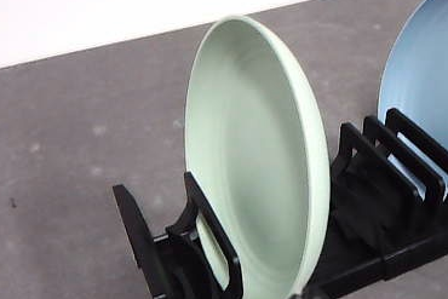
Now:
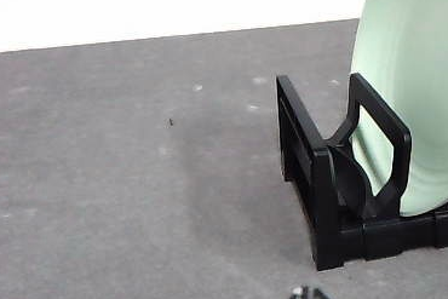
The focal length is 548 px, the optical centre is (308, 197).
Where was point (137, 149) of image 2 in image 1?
out of view
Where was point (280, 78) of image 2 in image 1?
[116, 186]
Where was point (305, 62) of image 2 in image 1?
[145, 98]
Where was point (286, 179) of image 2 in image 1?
[139, 268]
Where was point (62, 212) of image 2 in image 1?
out of view
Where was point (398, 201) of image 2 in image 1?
out of view
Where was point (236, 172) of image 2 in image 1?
[90, 263]
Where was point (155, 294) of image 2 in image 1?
out of view
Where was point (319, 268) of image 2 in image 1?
out of view
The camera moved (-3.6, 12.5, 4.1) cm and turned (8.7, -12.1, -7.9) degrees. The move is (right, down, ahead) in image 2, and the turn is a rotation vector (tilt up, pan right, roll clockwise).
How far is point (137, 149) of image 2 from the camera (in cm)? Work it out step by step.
Match in image 1: out of view, so can't triangulate
Depth ~ 46.3 cm
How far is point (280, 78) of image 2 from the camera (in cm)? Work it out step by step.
Match in image 1: (116, 186)
Lens distortion: small
With the camera's turn undone = (116, 186) rotated by (-8.7, 12.1, 7.9) degrees = (235, 251)
Disparity in y = 251 - 78 = 173 px
Pixels from centre = 251 - 197 = 54 px
Depth = (focal length * move down - pixels from centre * move ahead) / disparity = (548 * 12.5 - 54 * 4.1) / 173 = (6850 - 221.4) / 173 = 6628.6 / 173 = 38.3 cm
